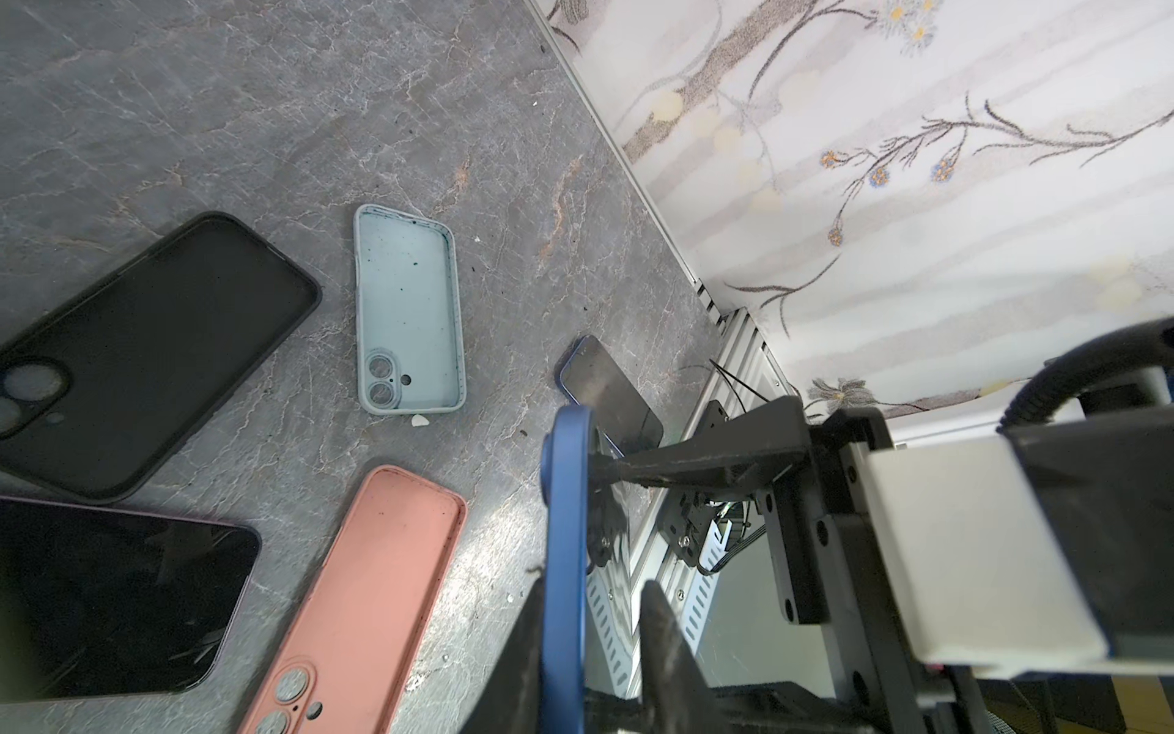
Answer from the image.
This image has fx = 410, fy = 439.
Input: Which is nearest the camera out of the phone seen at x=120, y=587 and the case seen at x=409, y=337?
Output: The phone
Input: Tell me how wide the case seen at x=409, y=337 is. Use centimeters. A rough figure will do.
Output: 8 centimeters
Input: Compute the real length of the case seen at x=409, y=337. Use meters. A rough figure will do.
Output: 0.15 meters
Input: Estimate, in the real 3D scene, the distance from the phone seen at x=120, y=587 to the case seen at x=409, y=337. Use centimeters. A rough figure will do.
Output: 18 centimeters
